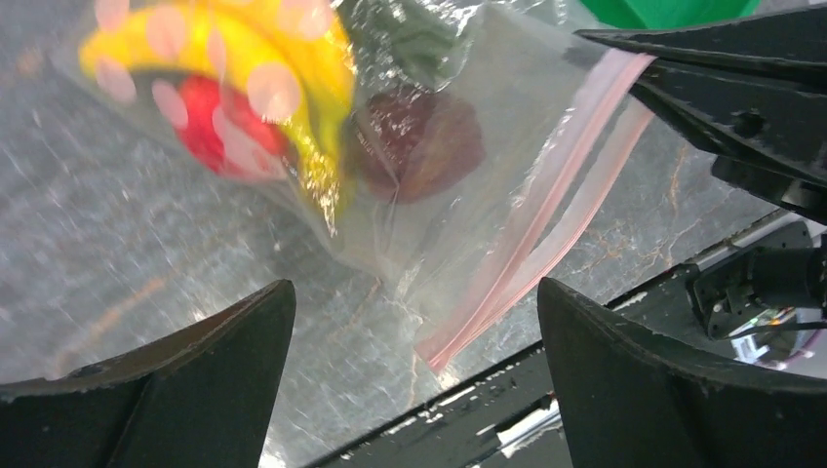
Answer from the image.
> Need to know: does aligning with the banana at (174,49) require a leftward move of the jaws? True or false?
True
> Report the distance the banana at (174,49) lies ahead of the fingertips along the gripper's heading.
13.3 cm
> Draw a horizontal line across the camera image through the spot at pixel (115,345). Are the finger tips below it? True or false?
False
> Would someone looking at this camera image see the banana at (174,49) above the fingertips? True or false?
True
